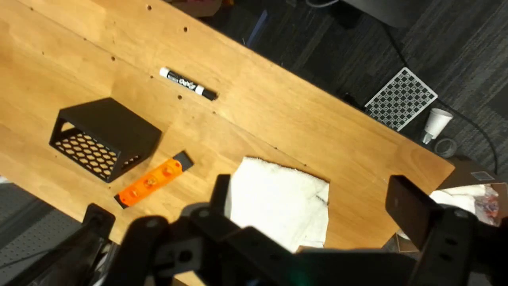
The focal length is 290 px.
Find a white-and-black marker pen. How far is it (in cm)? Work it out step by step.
Position in the image: (168, 74)
Edges: (160, 69), (216, 98)
Span in pixels = sqrt((216 - 160)**2 + (98 - 69)**2) = 63 px
True span ~ 12.4 cm
Distance = focal length * true span / span in pixels = 290 * 12.4 / 63 = 57.1 cm
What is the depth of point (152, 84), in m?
0.60
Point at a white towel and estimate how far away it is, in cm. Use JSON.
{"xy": [278, 196], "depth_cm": 61.1}
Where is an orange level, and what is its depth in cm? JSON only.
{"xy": [168, 171], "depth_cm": 63.5}
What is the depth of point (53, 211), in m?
1.37
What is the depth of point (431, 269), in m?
0.08
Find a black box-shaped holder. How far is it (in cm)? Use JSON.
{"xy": [110, 140], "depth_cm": 51.0}
